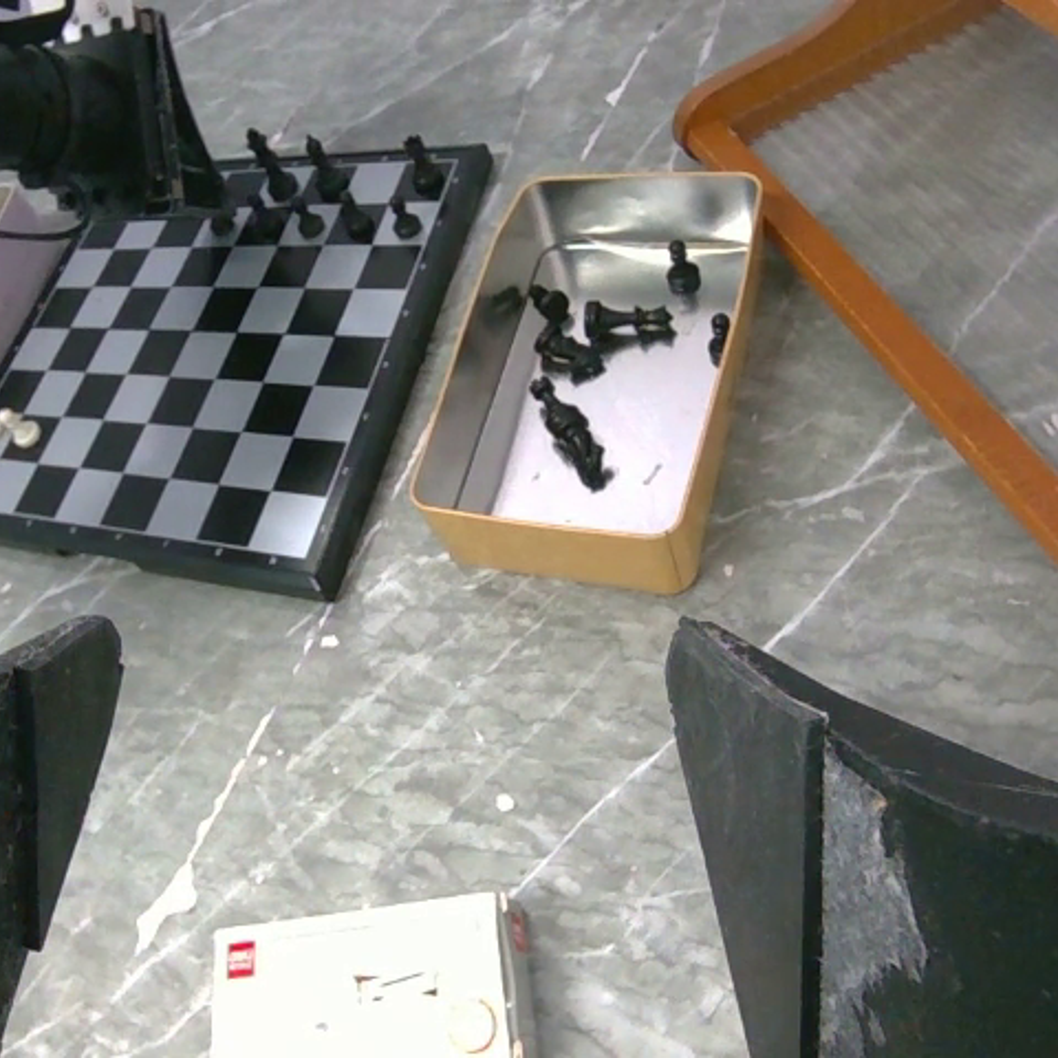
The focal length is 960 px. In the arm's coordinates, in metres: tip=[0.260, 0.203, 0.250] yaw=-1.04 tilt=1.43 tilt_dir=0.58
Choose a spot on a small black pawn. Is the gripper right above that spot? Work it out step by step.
Small black pawn: pixel (686, 276)
Going straight down, the gripper lands at: (624, 909)
Offset right in the image ≈ 0.062 m
Offset up in the image ≈ 0.282 m
Image right, in the arm's axes = (cos(yaw), sin(yaw)) = (cos(-1.04), sin(-1.04)) = (0.506, -0.862)
Image up, in the arm's axes = (-sin(yaw), cos(yaw)) = (0.862, 0.506)
Move = offset right * image right + offset up * image up = 0.062 * (0.506, -0.862) + 0.282 * (0.862, 0.506) = (0.274, 0.089) m
New position = tip + move = (0.260, 0.203) + (0.274, 0.089) = (0.534, 0.292) m
Distance to move = sqrt(0.274^2 + 0.089^2) = 0.288 m
Lined up (within 0.02 m)? 0.288 >= 0.02, so no
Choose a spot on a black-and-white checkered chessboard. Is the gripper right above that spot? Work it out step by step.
Black-and-white checkered chessboard: pixel (212, 364)
Going straight down, the gripper lands at: (624, 909)
Offset right in the image ≈ -0.193 m
Offset up in the image ≈ 0.291 m
Image right, in the arm's axes = (cos(yaw), sin(yaw)) = (cos(-1.04), sin(-1.04)) = (0.506, -0.862)
Image up, in the arm's axes = (-sin(yaw), cos(yaw)) = (0.862, 0.506)
Move = offset right * image right + offset up * image up = -0.193 * (0.506, -0.862) + 0.291 * (0.862, 0.506) = (0.153, 0.314) m
New position = tip + move = (0.260, 0.203) + (0.153, 0.314) = (0.413, 0.517) m
Distance to move = sqrt(0.153^2 + 0.314^2) = 0.349 m
Lined up (within 0.02 m)? 0.349 >= 0.02, so no
